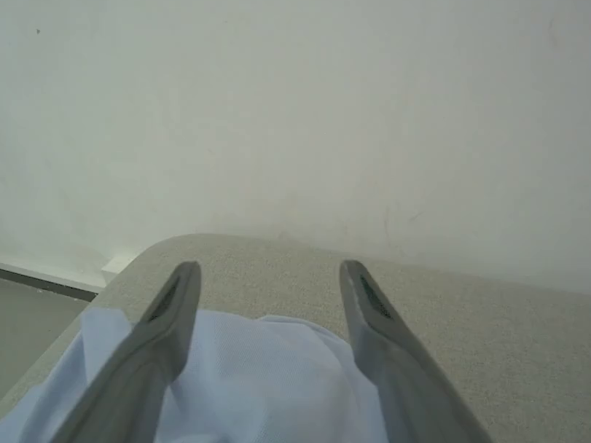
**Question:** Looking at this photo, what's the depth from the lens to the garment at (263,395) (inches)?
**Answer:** 7 inches.

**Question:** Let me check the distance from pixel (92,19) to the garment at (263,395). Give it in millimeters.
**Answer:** 552 millimeters.

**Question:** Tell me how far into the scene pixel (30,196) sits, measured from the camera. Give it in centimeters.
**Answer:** 74 centimeters.

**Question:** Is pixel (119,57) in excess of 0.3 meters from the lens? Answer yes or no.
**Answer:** Yes.

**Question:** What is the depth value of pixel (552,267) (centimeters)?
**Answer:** 48 centimeters.

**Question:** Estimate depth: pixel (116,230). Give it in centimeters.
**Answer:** 71 centimeters.

